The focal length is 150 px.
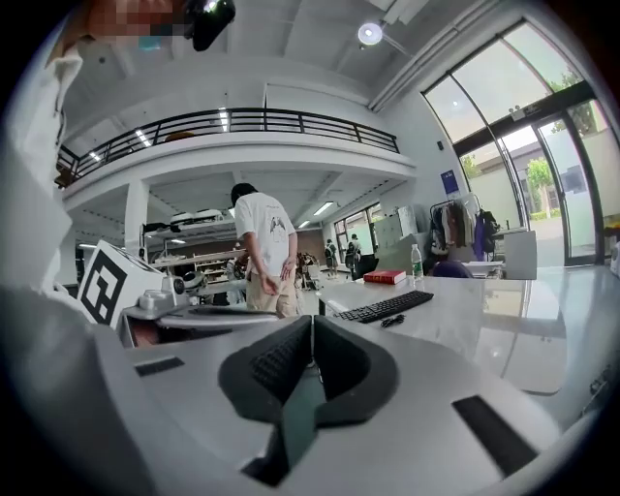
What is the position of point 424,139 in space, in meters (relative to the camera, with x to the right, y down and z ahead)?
(2.350, -2.270, 2.215)

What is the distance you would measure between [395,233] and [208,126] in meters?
4.19

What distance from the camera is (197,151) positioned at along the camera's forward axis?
1.44 metres

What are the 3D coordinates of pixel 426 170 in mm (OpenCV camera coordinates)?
(2375, -1606, 2403)

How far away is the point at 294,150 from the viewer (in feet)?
6.11

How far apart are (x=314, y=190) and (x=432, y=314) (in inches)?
137.09

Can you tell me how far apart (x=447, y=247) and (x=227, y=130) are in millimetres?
4267

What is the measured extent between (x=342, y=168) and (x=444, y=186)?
2.06 metres

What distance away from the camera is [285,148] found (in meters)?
1.82

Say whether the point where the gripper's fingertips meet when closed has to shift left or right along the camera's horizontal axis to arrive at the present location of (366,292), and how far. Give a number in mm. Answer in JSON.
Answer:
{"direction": "right", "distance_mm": 328}

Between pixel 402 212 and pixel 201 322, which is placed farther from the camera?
pixel 402 212

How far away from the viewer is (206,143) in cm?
142.0

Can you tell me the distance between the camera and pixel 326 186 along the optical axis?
3095 millimetres

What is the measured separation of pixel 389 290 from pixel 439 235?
2.47m

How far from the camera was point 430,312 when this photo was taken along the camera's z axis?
0.42 metres

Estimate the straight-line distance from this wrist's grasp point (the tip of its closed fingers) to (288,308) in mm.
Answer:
1036

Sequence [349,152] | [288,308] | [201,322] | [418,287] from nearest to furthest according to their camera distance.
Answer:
[201,322] → [418,287] → [288,308] → [349,152]

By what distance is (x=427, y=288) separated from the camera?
638 mm

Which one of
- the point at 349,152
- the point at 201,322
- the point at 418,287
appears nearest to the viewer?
the point at 201,322

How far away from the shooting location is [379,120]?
2822 millimetres

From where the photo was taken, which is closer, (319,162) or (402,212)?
(319,162)

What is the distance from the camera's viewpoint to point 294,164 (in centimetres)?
194.8

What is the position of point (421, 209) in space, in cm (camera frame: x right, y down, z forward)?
(235.6, -80.2, 270.1)

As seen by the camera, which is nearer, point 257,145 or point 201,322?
point 201,322

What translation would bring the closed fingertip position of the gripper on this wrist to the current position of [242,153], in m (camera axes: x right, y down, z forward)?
(-0.928, -1.291, 1.537)

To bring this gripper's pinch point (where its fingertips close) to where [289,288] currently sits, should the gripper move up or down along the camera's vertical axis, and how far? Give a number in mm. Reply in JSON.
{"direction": "down", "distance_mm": 258}

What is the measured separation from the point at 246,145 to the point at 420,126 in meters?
3.48
